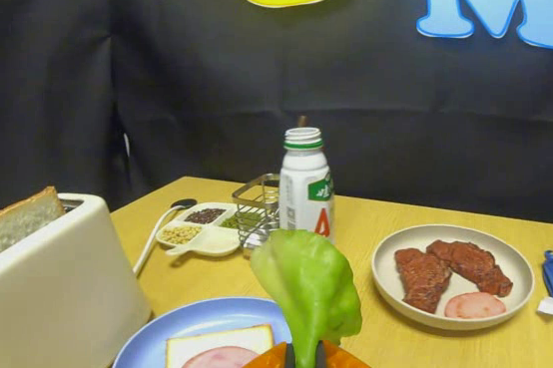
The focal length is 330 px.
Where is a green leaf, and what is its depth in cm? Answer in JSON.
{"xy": [308, 289], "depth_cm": 15.6}
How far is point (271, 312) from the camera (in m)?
0.312
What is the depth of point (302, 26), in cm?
56.0
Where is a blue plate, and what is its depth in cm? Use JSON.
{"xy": [144, 359], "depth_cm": 24.0}
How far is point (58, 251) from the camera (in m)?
0.196
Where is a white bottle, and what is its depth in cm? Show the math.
Position in the image: (305, 184)
Edges: (279, 181), (333, 184)
Size in pixels = √((333 - 279)² + (184 - 181)²) = 54 px
Actual size ≈ 5.5 cm
Depth = focal length · actual size / size in pixels = 330 · 5.5 / 54 = 33.6 cm
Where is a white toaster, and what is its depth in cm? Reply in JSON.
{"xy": [44, 314], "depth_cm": 17.6}
